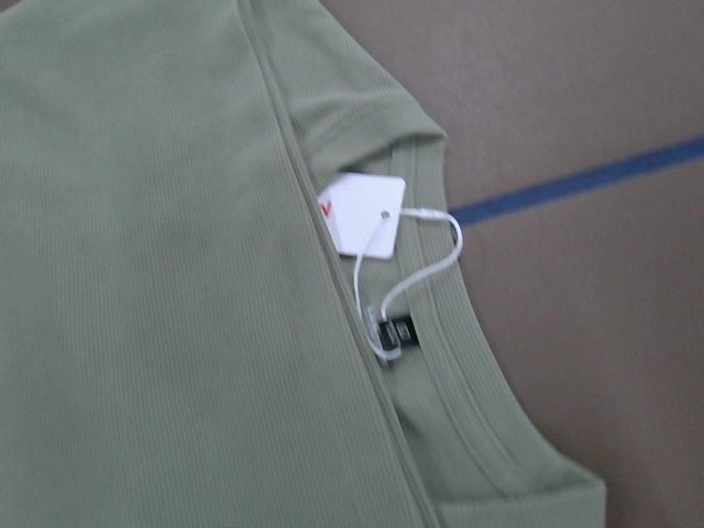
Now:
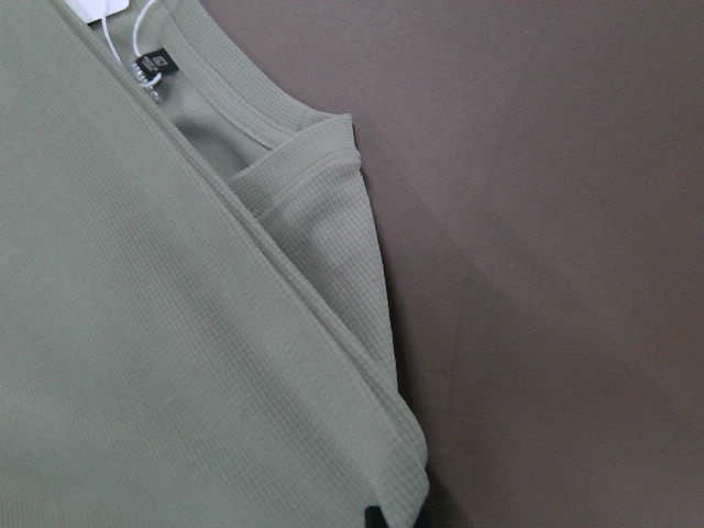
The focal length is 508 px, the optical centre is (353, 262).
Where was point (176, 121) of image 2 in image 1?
[400, 405]
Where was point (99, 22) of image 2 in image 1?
[353, 258]
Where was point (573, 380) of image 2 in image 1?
out of view
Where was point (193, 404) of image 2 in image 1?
out of view
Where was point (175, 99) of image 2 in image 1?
[406, 379]
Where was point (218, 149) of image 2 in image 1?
[436, 459]
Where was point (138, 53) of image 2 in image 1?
[383, 314]
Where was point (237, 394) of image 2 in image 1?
out of view
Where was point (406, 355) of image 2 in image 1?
out of view
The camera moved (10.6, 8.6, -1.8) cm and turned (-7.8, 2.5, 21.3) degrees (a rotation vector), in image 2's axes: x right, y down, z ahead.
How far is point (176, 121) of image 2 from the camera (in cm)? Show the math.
In image 1: (400, 405)
Lens distortion: small
Without the rotation = (400, 405) rotated by (7.8, -2.5, -21.3) degrees = (412, 312)
Shift in x = 412 - 176 = 236 px
Pixels from centre = 412 - 353 = 59 px
Depth = (focal length * move right - pixels from centre * move ahead) / shift = (508 * 10.6 - 59 * (-1.8)) / 236 = (5384.8 - (-106.2)) / 236 = 5491 / 236 = 23.3 cm
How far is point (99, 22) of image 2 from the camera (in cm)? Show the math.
In image 1: (353, 258)
Lens distortion: small
Without the rotation = (353, 258) rotated by (7.8, -2.5, -21.3) degrees = (317, 194)
Shift in x = 317 - 99 = 218 px
Pixels from centre = 317 - 353 = -36 px
Depth = (focal length * move right - pixels from centre * move ahead) / shift = (508 * 10.6 - (-36) * (-1.8)) / 218 = (5384.8 - 64.8) / 218 = 5320 / 218 = 24.4 cm
